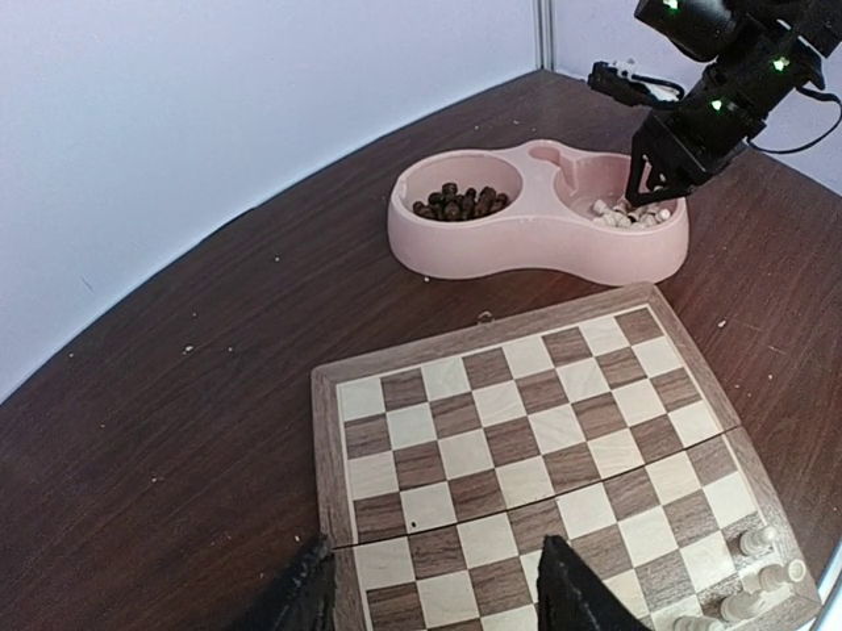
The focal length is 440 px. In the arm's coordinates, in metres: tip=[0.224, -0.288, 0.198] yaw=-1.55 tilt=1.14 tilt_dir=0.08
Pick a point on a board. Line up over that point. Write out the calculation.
Board: at (576, 421)
Where the gripper would land: (475, 609)
Gap right in the image ~ 0.071 m
Gap up in the image ~ 0.114 m
Image right, in the arm's axes = (cos(yaw), sin(yaw)) = (cos(-1.55), sin(-1.55)) = (0.021, -1.000)
Image up, in the arm's axes = (-sin(yaw), cos(yaw)) = (1.000, 0.021)
Move = gap right * image right + gap up * image up = 0.071 * (0.021, -1.000) + 0.114 * (1.000, 0.021) = (0.115, -0.069) m
New position = tip + move = (0.224, -0.288) + (0.115, -0.069) = (0.339, -0.357) m
Length of the move = sqrt(0.115**2 + (-0.069)**2) = 0.134 m
Lined up to begin with (within 0.02 m)? 0.134 >= 0.02, so no
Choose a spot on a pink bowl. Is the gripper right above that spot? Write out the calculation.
Pink bowl: at (554, 180)
Where the gripper would land: (475, 609)
Gap right in the image ~ 0.099 m
Gap up in the image ~ 0.349 m
Image right, in the arm's axes = (cos(yaw), sin(yaw)) = (cos(-1.55), sin(-1.55)) = (0.021, -1.000)
Image up, in the arm's axes = (-sin(yaw), cos(yaw)) = (1.000, 0.021)
Move = gap right * image right + gap up * image up = 0.099 * (0.021, -1.000) + 0.349 * (1.000, 0.021) = (0.351, -0.092) m
New position = tip + move = (0.224, -0.288) + (0.351, -0.092) = (0.575, -0.380) m
Length of the move = sqrt(0.351**2 + (-0.092)**2) = 0.363 m
Lined up (within 0.02 m)? 0.363 >= 0.02, so no
